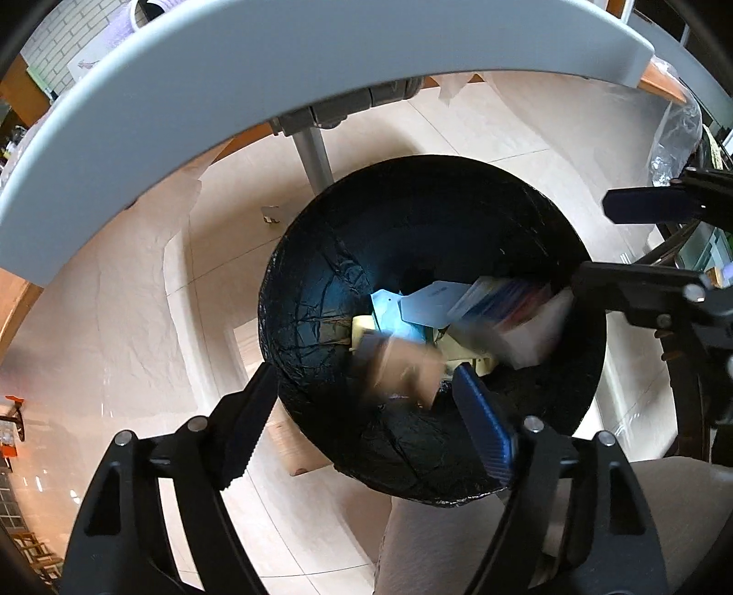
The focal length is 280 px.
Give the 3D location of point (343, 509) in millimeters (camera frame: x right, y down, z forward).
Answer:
(-62, 657, 703)

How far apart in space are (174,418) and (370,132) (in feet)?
4.71

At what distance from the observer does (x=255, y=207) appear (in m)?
1.04

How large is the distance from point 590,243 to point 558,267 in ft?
3.34

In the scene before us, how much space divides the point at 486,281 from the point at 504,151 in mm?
1118

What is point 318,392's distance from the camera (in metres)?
0.19

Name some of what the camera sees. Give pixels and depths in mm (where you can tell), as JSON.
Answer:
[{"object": "black-lined bin", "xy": [412, 238], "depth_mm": 247}, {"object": "blurred brown box", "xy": [403, 366]}]

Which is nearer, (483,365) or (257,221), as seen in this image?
(483,365)

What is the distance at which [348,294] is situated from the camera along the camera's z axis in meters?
0.28

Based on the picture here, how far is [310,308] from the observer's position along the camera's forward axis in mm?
221

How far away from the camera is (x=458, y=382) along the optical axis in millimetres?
105

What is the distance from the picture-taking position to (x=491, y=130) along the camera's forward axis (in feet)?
3.49

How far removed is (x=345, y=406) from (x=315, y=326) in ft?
0.23

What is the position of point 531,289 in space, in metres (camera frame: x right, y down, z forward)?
(0.144, -0.009, 0.211)

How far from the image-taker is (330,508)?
0.70m

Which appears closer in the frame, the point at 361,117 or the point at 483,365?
the point at 483,365

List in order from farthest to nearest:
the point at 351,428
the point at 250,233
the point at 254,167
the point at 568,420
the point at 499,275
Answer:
the point at 254,167 > the point at 250,233 > the point at 499,275 > the point at 351,428 > the point at 568,420

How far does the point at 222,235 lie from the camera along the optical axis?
1014mm
